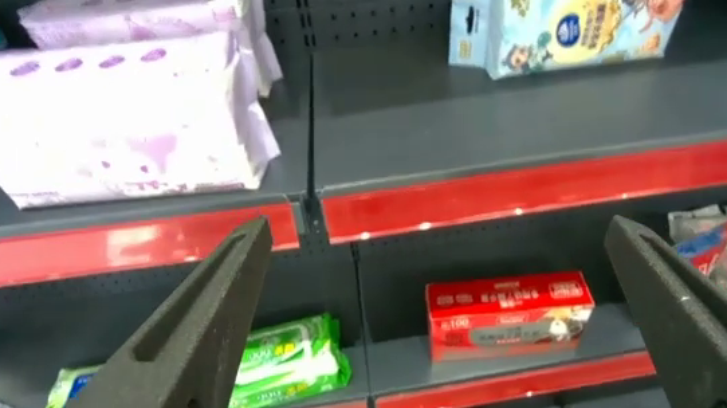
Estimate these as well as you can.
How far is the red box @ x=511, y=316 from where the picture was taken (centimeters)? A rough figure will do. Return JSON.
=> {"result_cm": 64}
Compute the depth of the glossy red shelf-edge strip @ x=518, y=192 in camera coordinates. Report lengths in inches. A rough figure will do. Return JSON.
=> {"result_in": 15}
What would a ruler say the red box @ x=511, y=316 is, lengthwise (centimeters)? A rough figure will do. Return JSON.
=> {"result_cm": 24}
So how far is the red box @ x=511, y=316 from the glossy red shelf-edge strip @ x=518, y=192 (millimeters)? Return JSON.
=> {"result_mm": 294}
